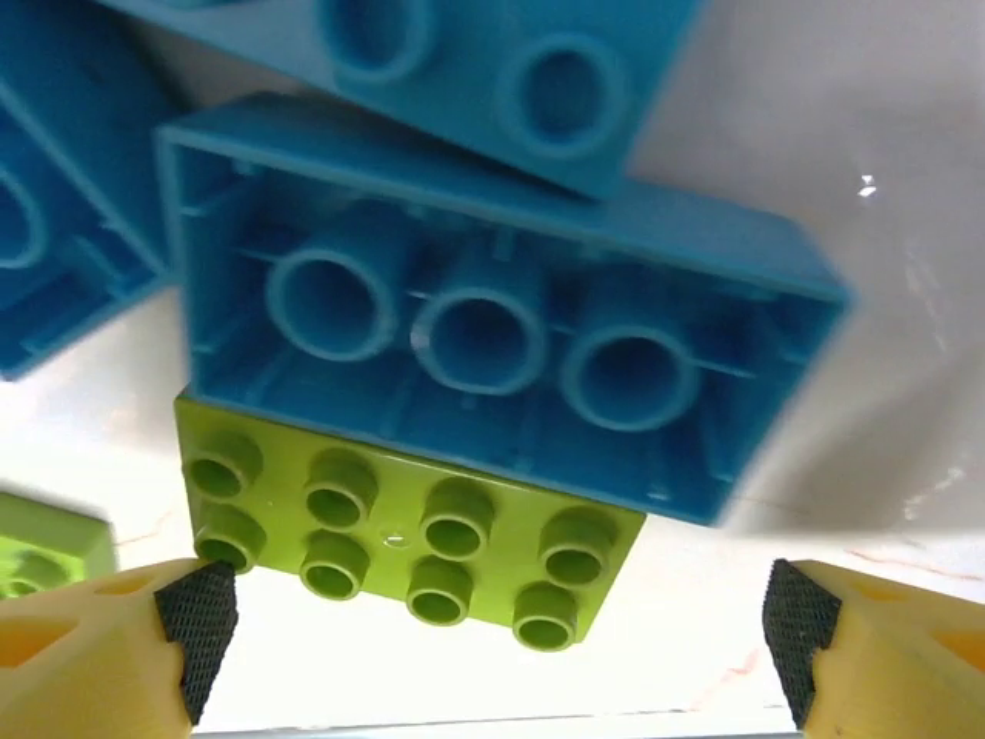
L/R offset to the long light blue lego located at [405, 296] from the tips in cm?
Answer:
1.1 left
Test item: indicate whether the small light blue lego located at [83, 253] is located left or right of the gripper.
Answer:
left
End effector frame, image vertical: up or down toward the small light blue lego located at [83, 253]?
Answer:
up
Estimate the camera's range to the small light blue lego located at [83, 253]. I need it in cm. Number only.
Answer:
6.8
